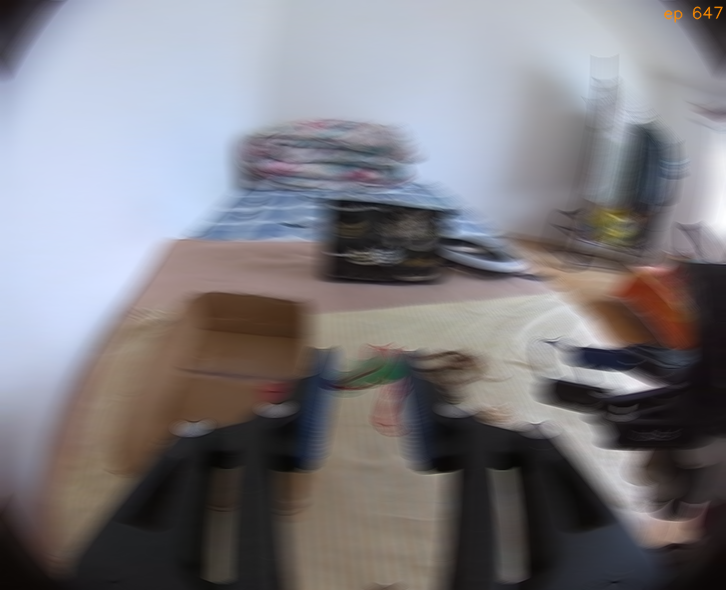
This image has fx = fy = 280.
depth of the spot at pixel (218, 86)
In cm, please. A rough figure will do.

65 cm

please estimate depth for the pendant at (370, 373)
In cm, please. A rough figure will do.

12 cm

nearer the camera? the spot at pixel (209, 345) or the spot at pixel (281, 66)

the spot at pixel (209, 345)

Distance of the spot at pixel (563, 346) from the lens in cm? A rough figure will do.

41 cm

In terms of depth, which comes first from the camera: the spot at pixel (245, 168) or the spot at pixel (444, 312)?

the spot at pixel (444, 312)

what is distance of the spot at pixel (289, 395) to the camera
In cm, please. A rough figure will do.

9 cm

